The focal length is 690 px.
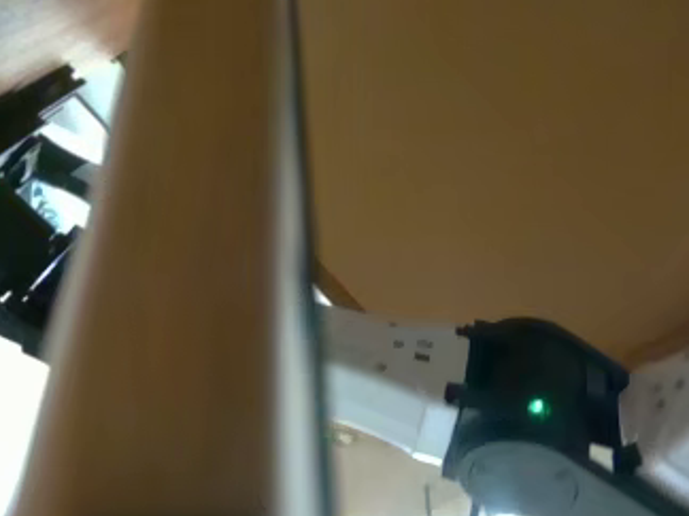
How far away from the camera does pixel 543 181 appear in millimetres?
907

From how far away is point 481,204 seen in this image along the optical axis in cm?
92.2

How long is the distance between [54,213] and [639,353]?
0.83 metres

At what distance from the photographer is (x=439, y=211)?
3.043ft

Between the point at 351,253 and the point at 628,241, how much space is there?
1.154ft

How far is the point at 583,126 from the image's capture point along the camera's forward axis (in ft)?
2.88

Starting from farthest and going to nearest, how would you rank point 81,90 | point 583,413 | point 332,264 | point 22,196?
point 332,264 → point 81,90 → point 22,196 → point 583,413

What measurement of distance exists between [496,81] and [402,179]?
163mm

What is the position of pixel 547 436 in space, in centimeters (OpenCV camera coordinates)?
(9.7, 8.7, 35.3)

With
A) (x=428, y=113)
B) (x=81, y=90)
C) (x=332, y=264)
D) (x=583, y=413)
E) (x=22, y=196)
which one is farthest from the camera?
(x=332, y=264)

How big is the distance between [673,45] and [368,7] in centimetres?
34.8

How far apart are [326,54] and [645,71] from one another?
37.0 cm

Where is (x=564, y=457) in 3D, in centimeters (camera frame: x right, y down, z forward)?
(10.3, 9.5, 34.8)

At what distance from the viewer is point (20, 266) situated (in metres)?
0.39

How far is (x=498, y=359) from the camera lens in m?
0.39

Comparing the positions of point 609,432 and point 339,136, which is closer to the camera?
point 609,432

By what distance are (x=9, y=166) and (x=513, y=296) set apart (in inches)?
28.68

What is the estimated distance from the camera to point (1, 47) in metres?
0.31

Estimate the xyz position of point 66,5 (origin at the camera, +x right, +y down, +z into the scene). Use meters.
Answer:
(-0.150, -0.137, 0.353)

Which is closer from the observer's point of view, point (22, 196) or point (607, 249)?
point (22, 196)

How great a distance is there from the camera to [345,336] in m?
0.40

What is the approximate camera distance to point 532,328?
406 millimetres

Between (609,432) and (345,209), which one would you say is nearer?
(609,432)
